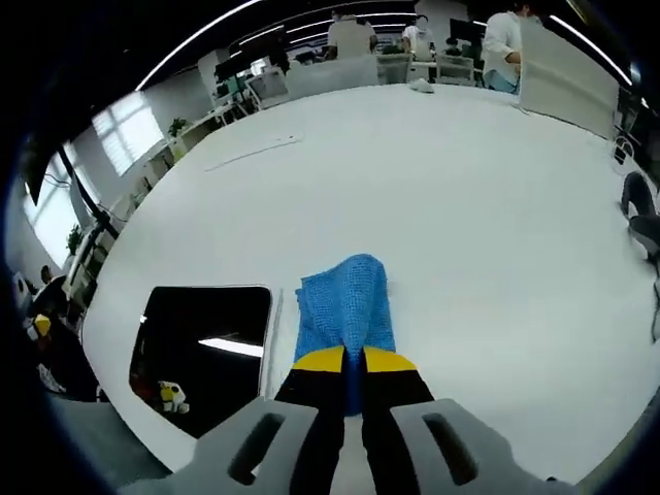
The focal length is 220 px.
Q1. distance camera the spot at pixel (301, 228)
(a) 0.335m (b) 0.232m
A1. (b)

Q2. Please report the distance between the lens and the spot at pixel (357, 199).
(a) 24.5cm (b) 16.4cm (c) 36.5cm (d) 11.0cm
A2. (a)

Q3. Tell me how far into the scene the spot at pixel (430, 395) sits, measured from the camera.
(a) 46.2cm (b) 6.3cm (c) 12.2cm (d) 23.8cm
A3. (b)

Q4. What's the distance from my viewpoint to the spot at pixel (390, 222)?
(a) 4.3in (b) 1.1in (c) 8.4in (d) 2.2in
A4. (c)

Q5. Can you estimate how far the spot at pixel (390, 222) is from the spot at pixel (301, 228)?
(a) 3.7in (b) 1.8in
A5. (a)

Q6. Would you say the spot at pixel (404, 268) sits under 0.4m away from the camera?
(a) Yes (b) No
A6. (a)

